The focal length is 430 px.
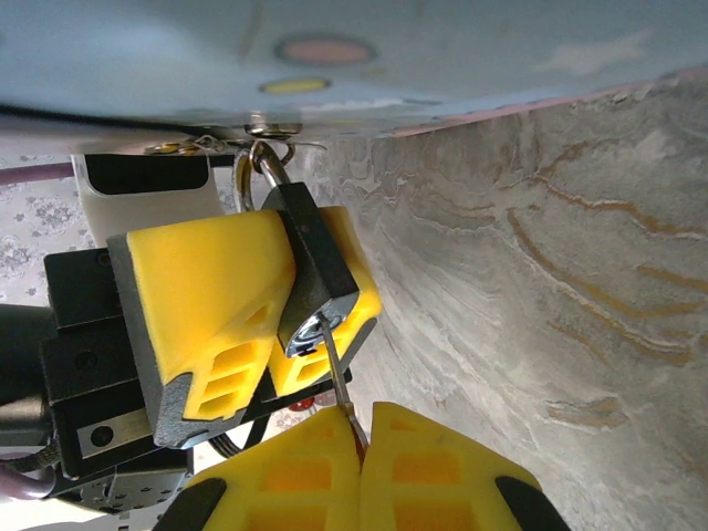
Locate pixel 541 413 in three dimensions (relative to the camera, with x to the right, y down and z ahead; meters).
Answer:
(0.046, 0.037, 0.107)

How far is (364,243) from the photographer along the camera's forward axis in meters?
0.250

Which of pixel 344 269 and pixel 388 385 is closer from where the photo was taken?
pixel 344 269

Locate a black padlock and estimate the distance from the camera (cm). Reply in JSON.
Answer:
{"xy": [313, 266], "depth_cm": 8.5}

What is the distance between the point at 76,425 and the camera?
0.424 feet

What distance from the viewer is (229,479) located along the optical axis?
0.209 ft

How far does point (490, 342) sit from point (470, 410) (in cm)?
3.2

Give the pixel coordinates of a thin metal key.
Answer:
(341,382)

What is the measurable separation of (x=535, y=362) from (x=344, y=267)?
0.056 meters

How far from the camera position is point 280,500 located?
59 millimetres

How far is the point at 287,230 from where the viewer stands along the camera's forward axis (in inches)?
3.55

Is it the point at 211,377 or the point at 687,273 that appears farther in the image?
the point at 211,377

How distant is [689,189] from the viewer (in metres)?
0.065

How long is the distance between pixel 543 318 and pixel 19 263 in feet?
2.605

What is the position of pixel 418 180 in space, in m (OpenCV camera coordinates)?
(0.024, -0.032, 0.164)

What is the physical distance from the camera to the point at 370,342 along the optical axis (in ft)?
0.874

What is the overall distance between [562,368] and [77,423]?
0.450ft

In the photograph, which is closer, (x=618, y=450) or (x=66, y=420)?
(x=618, y=450)

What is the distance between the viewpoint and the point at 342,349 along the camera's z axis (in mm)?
125
